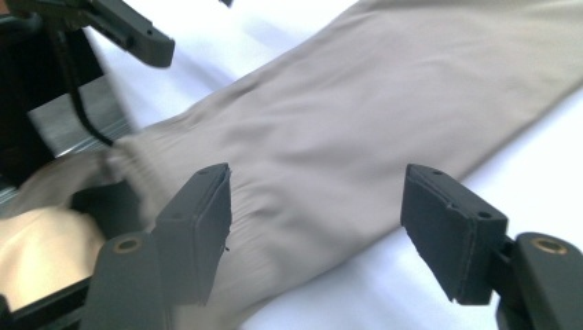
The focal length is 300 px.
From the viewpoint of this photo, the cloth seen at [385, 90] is 21.5 cm away.
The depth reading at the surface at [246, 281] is 15.3 cm.
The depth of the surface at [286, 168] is 19.0 cm.
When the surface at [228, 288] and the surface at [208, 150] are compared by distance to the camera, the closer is the surface at [228, 288].
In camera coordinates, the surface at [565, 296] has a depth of 5.0 cm.
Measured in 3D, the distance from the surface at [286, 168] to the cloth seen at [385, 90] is 9.4 cm.
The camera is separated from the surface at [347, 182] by 17.9 cm.
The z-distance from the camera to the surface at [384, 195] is 17.0 cm.
